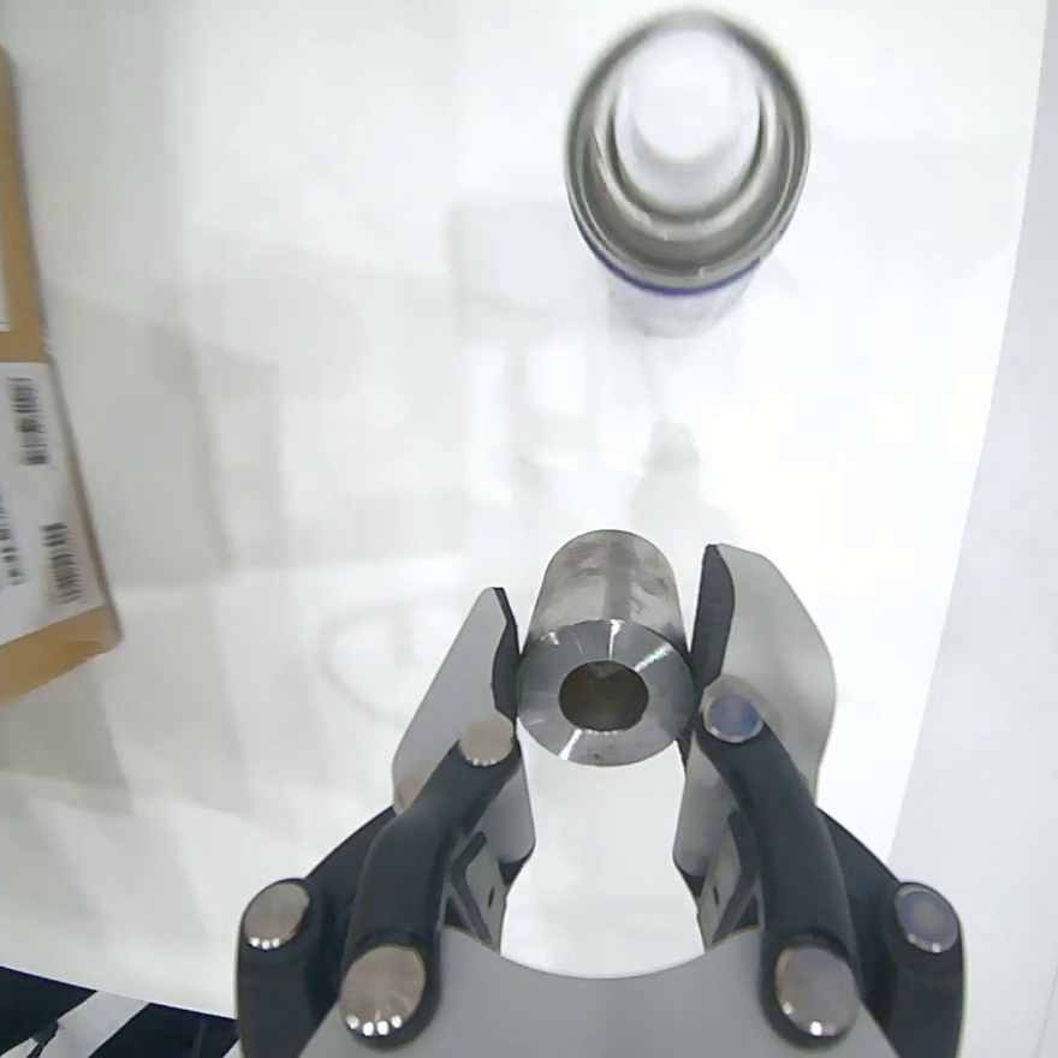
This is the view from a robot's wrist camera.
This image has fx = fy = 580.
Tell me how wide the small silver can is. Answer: ~4.2cm
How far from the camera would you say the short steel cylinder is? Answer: ~11.2cm
